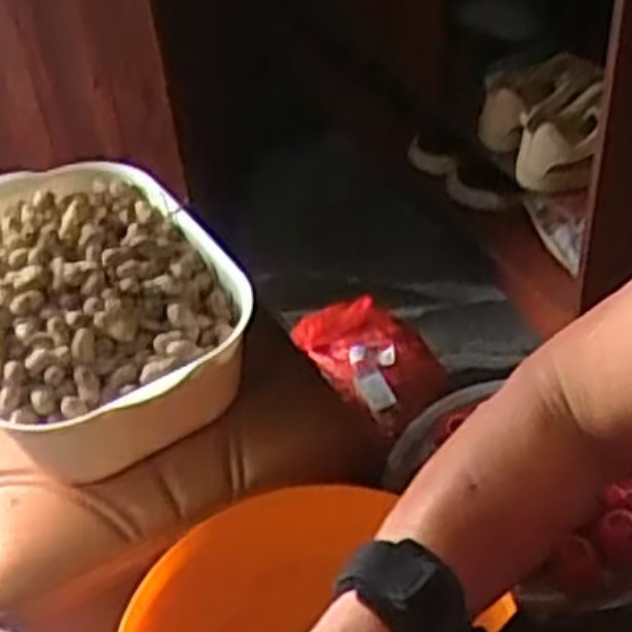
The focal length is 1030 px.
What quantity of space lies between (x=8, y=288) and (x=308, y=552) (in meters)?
0.347

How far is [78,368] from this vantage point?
32.33 inches

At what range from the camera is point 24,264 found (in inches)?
36.24

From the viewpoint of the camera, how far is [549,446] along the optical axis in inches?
17.66

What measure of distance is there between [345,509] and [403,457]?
13.46 inches

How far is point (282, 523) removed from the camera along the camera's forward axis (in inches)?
34.49

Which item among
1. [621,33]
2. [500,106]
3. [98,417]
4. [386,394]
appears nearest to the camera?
[98,417]

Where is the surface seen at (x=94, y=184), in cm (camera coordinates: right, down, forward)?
(-22.8, -13.5, 108.4)

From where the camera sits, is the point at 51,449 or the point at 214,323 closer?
the point at 51,449

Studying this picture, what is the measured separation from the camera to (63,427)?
2.539 feet

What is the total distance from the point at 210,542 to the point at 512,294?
41.78 inches

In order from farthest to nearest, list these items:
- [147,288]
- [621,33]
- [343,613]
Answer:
[621,33], [147,288], [343,613]

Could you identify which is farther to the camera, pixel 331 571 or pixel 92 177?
pixel 92 177

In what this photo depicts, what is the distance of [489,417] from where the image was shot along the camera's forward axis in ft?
1.569

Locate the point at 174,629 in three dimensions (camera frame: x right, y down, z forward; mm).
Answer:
(-118, 263, 863)

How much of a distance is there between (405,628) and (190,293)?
0.537 m

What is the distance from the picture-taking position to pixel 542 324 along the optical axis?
1.716 m

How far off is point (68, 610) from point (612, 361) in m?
0.569

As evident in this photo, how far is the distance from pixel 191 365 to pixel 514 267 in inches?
42.55

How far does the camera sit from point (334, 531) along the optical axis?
925mm

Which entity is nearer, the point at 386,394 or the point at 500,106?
the point at 386,394

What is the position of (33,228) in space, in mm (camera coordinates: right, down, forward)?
(-259, -80, 969)

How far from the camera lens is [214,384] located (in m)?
0.845
